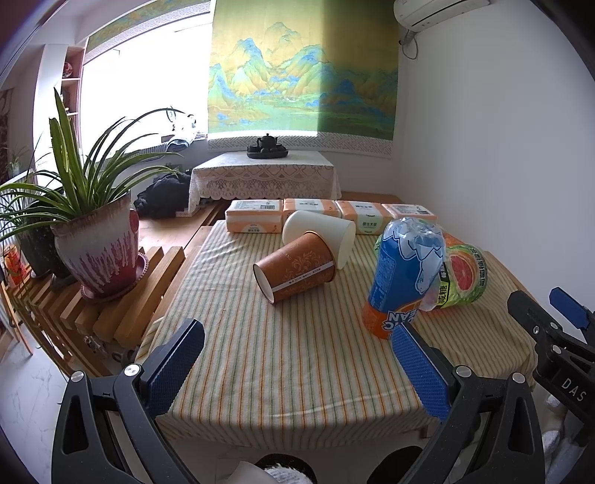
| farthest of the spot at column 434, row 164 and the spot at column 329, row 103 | spot at column 329, row 103 |
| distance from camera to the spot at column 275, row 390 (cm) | 18.3 |
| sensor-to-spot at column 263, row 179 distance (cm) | 106.8 |
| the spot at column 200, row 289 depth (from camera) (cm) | 29.5 |
